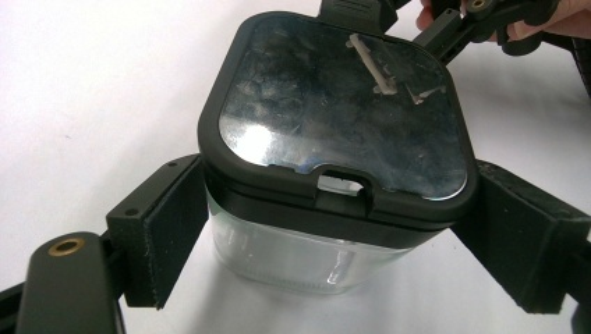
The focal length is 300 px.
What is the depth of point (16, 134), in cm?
15.7
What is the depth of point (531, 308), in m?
0.068
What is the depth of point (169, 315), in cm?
12.4
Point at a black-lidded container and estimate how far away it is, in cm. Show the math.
Pixel: (342, 178)
Opposite edges: (198, 127), (472, 195)
Size in the image = √((472 − 198)² + (195 − 127)²) = 282 px
Actual size ≈ 6.3 cm
Distance from the camera = focal length × actual size / size in the image = 300 × 6.3 / 282 = 6.7 cm
